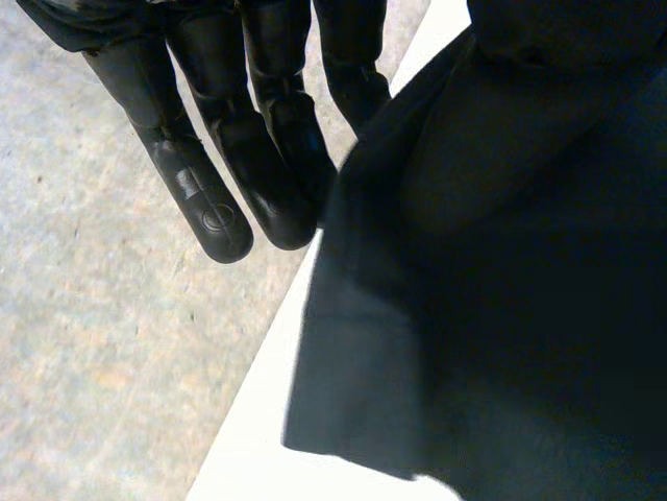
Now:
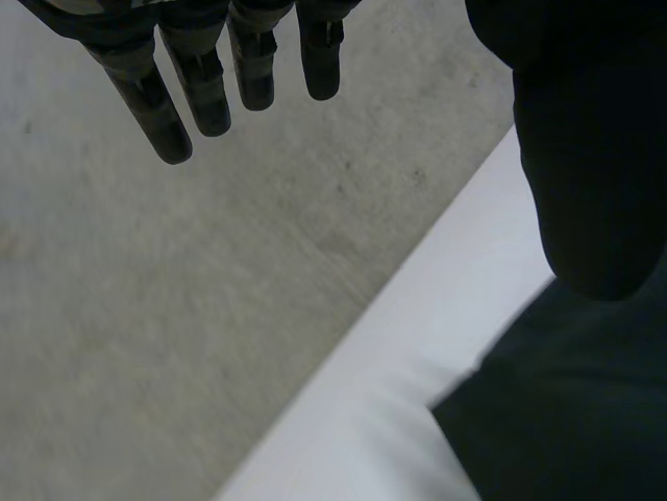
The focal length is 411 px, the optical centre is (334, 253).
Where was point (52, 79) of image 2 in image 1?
out of view
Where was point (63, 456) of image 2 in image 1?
[43, 438]
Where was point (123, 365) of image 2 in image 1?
[77, 334]
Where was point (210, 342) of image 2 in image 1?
[165, 288]
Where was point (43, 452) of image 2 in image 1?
[19, 440]
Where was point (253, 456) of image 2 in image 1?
[244, 388]
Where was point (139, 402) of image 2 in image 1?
[107, 366]
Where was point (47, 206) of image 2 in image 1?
out of view
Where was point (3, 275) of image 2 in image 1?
out of view
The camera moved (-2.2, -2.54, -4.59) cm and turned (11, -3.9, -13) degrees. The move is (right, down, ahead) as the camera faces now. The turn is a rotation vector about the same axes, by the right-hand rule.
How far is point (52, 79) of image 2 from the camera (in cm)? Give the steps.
Match in image 1: out of view, so can't triangulate
Depth by eye ≈ 50.4 cm
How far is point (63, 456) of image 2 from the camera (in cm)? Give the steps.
Match in image 1: (43, 438)
Lens distortion: small
With the camera's turn undone = (43, 438) rotated by (-11, 3.9, 13) degrees = (15, 456)
Parallax in x = 15 − 63 = -48 px
Pixels from centre = 15 − 334 = -319 px
Depth = (focal length × move right − pixels from centre × move ahead) / parallax = (411 × (-2.2) − (-319) × (-4.59)) / (-48) = (-904.2 − 1464.21) / (-48) = -2368.41 / (-48) = 49.3 cm
